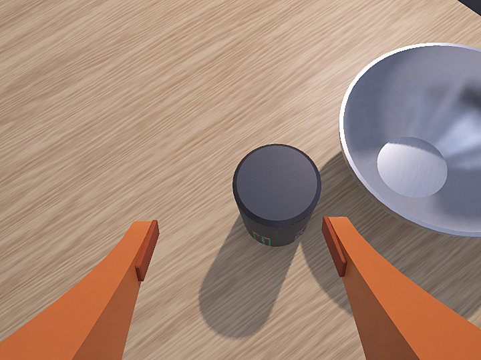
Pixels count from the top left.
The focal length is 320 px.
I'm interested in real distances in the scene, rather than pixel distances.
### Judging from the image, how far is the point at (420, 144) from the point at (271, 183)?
0.222 m.

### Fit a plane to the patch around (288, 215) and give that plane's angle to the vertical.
89 deg.

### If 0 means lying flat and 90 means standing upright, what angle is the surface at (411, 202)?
44 deg.

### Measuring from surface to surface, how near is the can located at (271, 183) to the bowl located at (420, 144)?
0.032 m.

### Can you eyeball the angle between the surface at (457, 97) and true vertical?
34 deg.

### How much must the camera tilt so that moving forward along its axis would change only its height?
21 deg.

